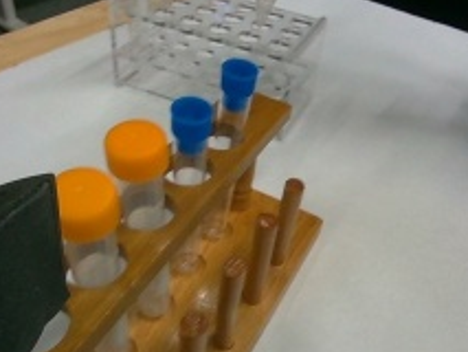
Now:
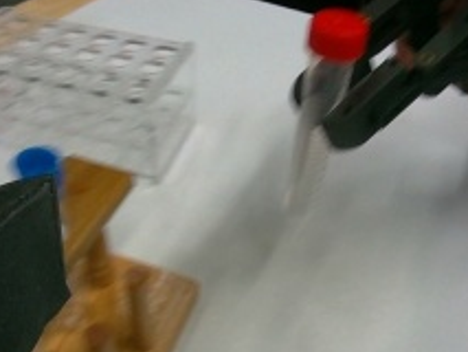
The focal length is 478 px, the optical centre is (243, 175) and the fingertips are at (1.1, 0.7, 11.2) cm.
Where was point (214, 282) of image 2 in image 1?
[334, 222]
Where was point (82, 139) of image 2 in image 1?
[217, 93]
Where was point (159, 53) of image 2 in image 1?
[295, 24]
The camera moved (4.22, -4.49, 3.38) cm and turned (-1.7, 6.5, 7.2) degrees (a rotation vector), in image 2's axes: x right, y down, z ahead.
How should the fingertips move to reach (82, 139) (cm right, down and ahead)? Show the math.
Same point in image 1: (217, 93)
Lens distortion: small
Corrected for the turn = (217, 93) rotated by (1.7, -6.5, -7.2) degrees = (151, 85)
Parallax in x = 151 − 82 = 69 px
Pixels from centre = 151 − 243 = -92 px
Depth = (focal length × move right − pixels from centre × move ahead) / parallax = (478 × 4.22 − (-92) × 3.38) / 69 = (2017.16 − (-310.96)) / 69 = 2328.12 / 69 = 33.7 cm
Right of the camera = (x − centre x) × depth / focal length = (82 − 243) × 33.7 / 478 = -11.4 cm
Down from the camera = (y − centre y) × depth / focal length = (139 − 175) × 33.7 / 478 = -2.5 cm
From the fingertips = (right, down, depth) − fingertips = (-11.4, -2.5, 33.7) − (1.1, 0.7, 11.2) = (-12.5, -3.2, 22.5) cm
Is that point where the fingertips would close? no
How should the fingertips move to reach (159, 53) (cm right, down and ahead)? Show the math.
Same point in image 1: (295, 24)
Lens distortion: small
Corrected for the turn = (295, 24) rotated by (1.7, -6.5, -7.2) degrees = (221, 7)
Parallax in x = 221 − 159 = 62 px
Pixels from centre = 221 − 243 = -22 px
Depth = (focal length × move right − pixels from centre × move ahead) / parallax = (478 × 4.22 − (-22) × 3.38) / 62 = (2017.16 − (-74.36)) / 62 = 2091.52 / 62 = 33.7 cm
Right of the camera = (x − centre x) × depth / focal length = (159 − 243) × 33.7 / 478 = -5.9 cm
Down from the camera = (y − centre y) × depth / focal length = (53 − 175) × 33.7 / 478 = -8.6 cm
From the fingertips = (right, down, depth) − fingertips = (-5.9, -8.6, 33.7) − (1.1, 0.7, 11.2) = (-7.0, -9.3, 22.5) cm
Is that point where the fingertips would close? no
